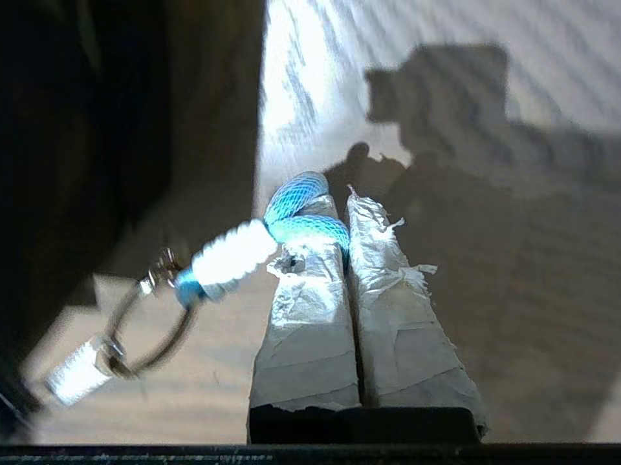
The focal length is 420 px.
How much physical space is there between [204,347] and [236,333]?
2.5 cm

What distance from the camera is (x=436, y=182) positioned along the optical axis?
0.728 feet

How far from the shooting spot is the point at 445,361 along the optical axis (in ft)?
0.25

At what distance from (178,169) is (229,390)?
0.15m

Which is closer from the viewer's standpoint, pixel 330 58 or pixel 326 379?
pixel 326 379

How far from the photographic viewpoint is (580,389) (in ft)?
0.89

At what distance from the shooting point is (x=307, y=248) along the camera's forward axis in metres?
0.10

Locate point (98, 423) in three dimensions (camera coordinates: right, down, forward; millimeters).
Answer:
(-157, 142, 298)

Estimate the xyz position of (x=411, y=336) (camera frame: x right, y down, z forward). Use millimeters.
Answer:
(19, 20, 80)

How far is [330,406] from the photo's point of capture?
6.7cm

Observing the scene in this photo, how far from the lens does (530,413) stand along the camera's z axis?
11.03 inches

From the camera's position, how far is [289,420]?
6.5cm

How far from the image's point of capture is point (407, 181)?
0.730ft

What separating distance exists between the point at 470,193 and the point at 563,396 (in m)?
0.16

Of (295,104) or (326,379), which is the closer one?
(326,379)

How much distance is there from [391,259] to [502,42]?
0.15 metres

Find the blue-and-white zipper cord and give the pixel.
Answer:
[250, 248]

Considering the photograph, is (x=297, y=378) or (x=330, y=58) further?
(x=330, y=58)
